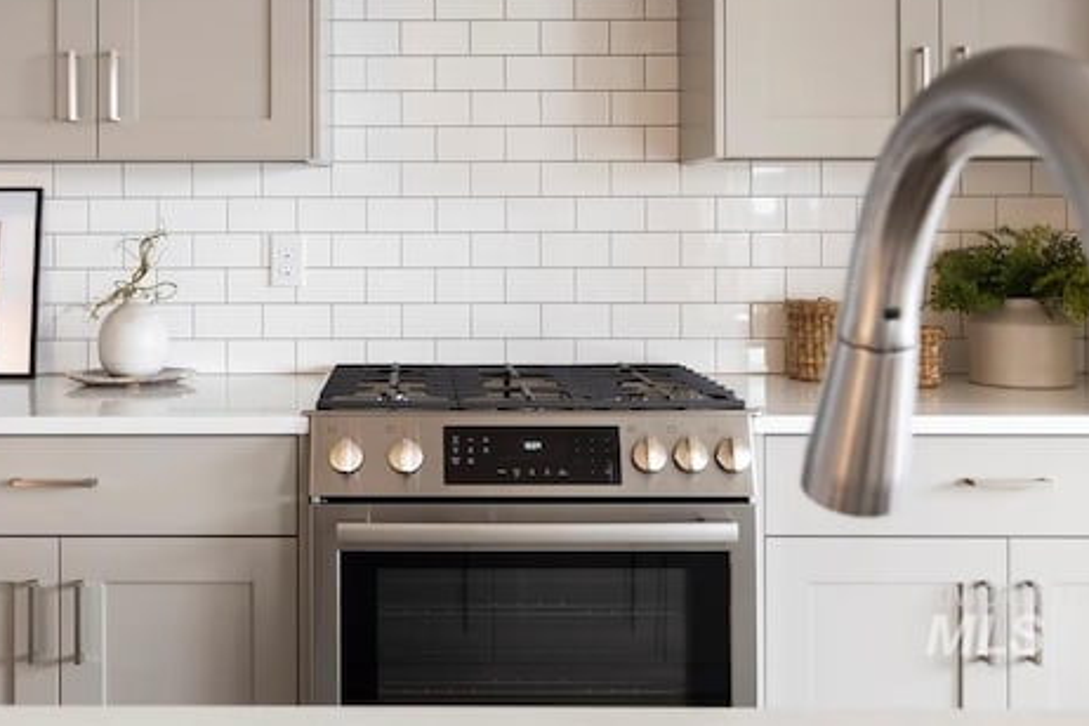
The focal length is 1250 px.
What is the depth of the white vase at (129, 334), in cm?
263.7
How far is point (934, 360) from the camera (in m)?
2.568
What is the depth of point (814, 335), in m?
2.705
